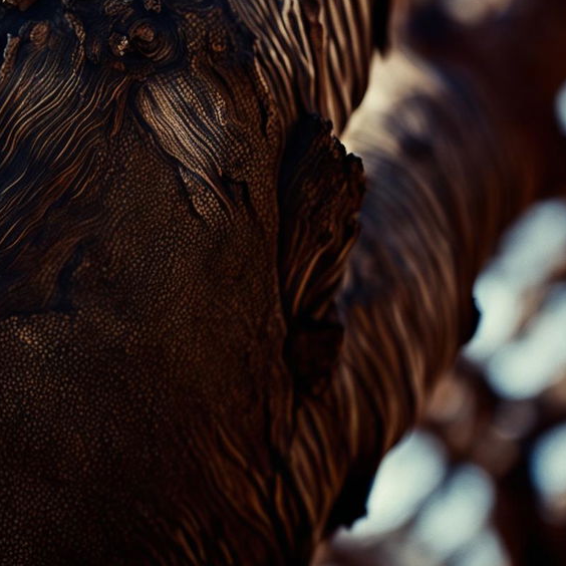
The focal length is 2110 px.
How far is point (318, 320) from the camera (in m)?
0.801
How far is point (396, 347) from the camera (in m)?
0.979
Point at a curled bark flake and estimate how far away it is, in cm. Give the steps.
Position in the image: (316, 244)
Opposite edges: (310, 389), (320, 118)
Size in the image = sqrt((320 - 310)^2 + (389 - 118)^2) = 271 px
Physical size ≈ 10.0 cm
Distance from the camera = focal length * physical size / size in the image = 2110 * 10.0 / 271 = 77.9 cm
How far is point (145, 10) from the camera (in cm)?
75.9
